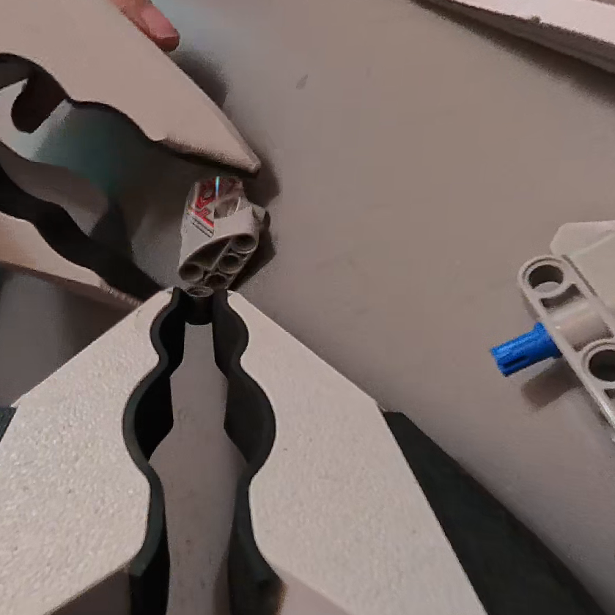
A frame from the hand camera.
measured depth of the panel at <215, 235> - 15.5 cm
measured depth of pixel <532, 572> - 7.4 cm
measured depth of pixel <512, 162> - 12.1 cm
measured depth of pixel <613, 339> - 9.1 cm
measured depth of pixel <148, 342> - 10.6 cm
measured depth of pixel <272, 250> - 16.0 cm
